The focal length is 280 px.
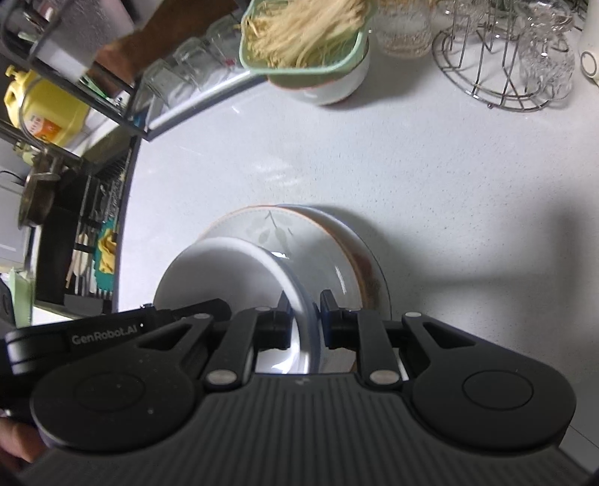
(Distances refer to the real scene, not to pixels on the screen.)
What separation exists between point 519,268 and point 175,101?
54.8 cm

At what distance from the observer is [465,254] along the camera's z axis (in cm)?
21.1

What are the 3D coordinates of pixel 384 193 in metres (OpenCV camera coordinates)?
(0.077, -0.034, 0.253)

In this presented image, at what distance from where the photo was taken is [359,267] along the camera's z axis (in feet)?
0.649

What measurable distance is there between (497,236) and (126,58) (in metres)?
0.587

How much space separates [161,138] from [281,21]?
1.011 feet

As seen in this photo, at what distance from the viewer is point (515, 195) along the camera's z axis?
0.203 m

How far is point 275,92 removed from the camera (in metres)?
0.342

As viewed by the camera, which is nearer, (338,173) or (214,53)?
(338,173)

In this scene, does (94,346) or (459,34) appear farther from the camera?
(459,34)

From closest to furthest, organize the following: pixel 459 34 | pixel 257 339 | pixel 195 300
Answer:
1. pixel 257 339
2. pixel 195 300
3. pixel 459 34

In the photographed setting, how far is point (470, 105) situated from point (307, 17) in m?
0.191

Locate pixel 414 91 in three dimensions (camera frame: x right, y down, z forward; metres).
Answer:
(0.125, -0.156, 0.268)

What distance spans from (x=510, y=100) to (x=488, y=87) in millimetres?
30

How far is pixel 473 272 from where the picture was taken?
0.673 ft

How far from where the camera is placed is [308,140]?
0.301 meters

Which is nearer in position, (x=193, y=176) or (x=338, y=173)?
(x=338, y=173)

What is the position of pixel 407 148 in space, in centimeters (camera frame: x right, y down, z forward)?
(10.4, -8.2, 25.6)

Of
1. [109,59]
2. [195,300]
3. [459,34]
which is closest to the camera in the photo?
[195,300]

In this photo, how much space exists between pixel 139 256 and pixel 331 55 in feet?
1.213

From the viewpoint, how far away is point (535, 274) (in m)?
0.180

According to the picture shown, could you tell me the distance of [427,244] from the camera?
22.7 cm

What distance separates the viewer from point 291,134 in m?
0.312
